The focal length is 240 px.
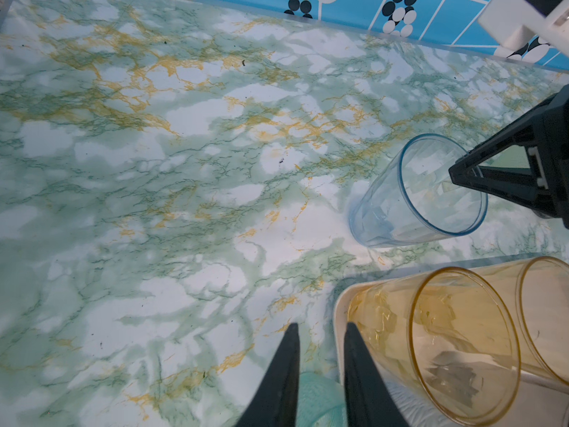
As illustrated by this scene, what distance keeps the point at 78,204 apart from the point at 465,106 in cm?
59.7

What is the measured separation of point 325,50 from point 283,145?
0.642 feet

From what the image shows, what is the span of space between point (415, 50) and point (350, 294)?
1.490 ft

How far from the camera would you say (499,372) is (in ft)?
0.49

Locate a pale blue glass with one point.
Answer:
(419,200)

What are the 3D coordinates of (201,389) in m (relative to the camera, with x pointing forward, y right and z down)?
(0.252, -0.077, 0.158)

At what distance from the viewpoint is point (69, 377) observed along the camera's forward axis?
24.6 cm

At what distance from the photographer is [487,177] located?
175 millimetres

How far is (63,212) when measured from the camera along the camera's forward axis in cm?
27.9

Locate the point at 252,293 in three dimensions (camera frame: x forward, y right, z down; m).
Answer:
(0.278, -0.033, 0.082)

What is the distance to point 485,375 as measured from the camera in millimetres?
155

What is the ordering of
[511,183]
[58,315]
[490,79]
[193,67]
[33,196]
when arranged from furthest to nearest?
1. [490,79]
2. [193,67]
3. [33,196]
4. [58,315]
5. [511,183]

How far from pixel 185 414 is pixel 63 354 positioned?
0.12 meters

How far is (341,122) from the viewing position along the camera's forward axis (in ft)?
1.17

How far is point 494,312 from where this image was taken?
15.8 cm

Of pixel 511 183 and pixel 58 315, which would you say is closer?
pixel 511 183

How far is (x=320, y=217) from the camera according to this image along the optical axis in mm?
310

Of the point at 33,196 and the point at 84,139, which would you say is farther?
the point at 84,139
